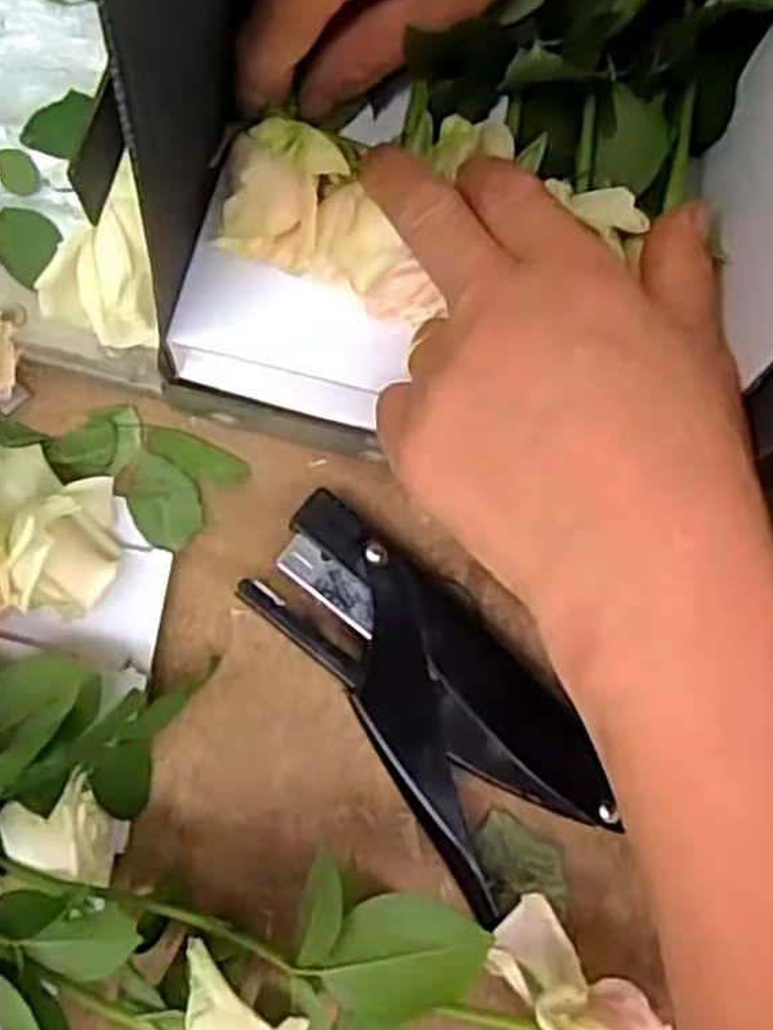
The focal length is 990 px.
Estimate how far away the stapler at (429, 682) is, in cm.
33.6
